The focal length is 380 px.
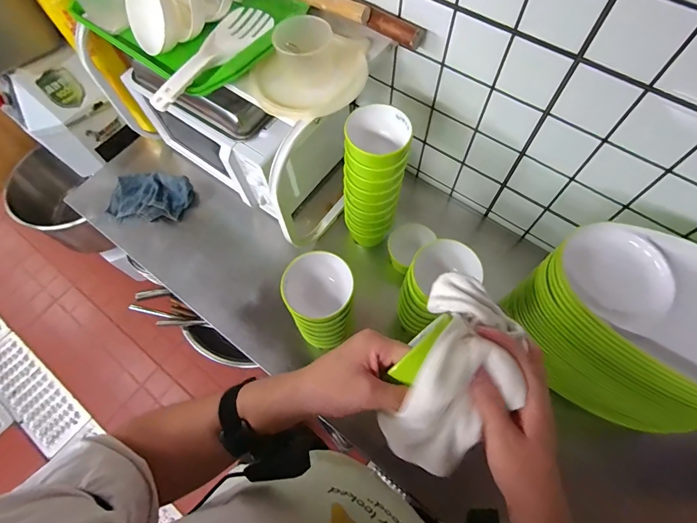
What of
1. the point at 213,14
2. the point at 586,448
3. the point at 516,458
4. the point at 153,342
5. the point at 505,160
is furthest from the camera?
the point at 153,342

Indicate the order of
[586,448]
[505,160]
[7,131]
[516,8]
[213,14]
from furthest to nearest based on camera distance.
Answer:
[7,131] → [586,448] → [505,160] → [213,14] → [516,8]

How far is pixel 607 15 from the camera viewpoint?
495 millimetres

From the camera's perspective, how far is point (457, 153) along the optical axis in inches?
33.43

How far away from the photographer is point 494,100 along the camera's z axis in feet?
2.257

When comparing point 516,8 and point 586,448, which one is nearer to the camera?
point 516,8

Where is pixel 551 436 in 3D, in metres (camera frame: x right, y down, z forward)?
(0.168, 0.145, 0.312)

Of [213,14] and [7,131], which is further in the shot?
[7,131]

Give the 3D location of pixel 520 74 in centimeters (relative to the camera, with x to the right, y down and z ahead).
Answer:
(28.5, -31.0, 62.5)

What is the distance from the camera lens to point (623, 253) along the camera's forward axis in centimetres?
54.3

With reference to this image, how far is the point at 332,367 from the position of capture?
346 mm

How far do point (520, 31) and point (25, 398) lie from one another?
7.112 ft

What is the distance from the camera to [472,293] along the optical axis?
39.6cm

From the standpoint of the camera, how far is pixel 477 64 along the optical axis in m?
0.660

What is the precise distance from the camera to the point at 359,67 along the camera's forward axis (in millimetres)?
650

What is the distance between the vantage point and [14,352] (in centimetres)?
172.1

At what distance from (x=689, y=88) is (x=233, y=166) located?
0.755 metres

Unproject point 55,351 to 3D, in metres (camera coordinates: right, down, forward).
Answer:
(-1.356, 0.417, 1.741)

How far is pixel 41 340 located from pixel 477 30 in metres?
2.144

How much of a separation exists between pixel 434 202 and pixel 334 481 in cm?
77.1

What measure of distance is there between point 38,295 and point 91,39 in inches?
59.75

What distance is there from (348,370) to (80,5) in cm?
86.7
